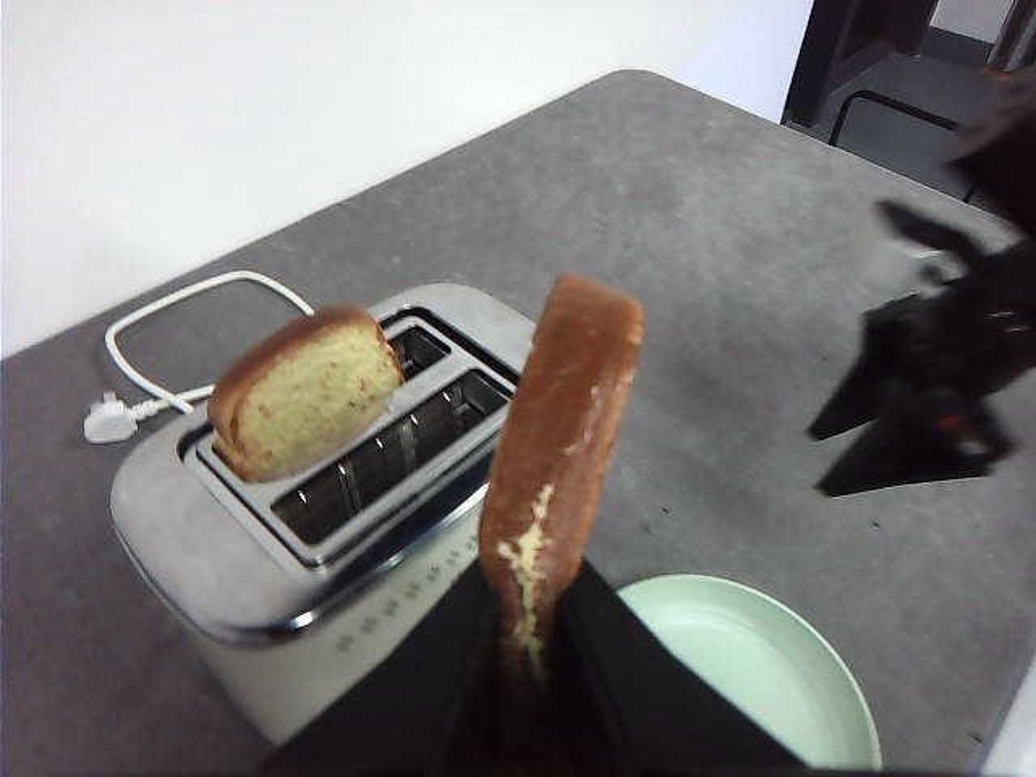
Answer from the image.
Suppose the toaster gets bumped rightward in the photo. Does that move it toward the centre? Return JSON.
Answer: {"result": "yes"}
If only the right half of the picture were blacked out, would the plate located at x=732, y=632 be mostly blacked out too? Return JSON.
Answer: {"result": "yes"}
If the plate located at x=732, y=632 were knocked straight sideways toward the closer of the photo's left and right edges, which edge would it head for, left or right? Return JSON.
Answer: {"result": "right"}
